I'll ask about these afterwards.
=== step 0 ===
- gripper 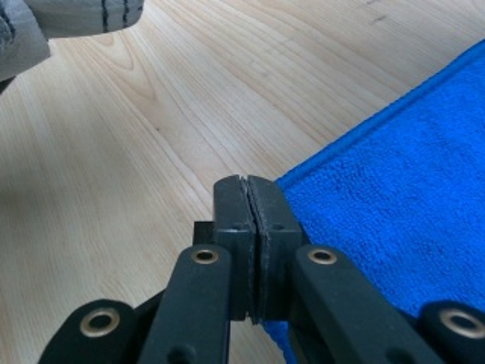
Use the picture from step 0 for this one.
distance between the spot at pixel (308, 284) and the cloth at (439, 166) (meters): 0.144
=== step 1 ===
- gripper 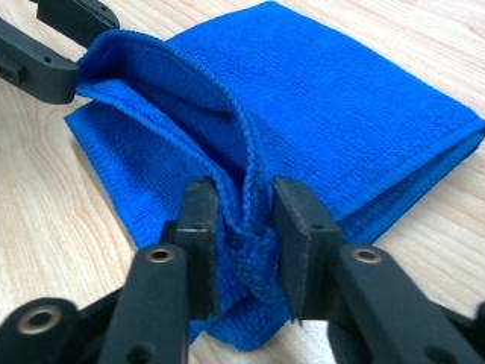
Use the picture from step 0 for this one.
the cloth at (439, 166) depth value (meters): 0.175
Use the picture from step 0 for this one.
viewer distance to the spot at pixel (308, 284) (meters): 0.063
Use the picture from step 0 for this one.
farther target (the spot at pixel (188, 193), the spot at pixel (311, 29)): spot at pixel (311, 29)
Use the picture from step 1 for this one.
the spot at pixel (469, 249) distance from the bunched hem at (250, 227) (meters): 0.094
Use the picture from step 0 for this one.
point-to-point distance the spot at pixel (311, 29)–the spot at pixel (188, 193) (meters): 0.161
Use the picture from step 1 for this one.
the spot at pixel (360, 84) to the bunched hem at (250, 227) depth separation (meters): 0.068
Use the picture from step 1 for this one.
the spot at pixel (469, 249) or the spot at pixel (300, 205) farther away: spot at pixel (469, 249)
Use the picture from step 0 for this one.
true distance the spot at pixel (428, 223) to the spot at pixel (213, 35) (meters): 0.194
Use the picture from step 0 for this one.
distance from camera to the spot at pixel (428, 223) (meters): 0.149
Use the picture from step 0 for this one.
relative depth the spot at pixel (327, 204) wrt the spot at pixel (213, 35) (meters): -0.085
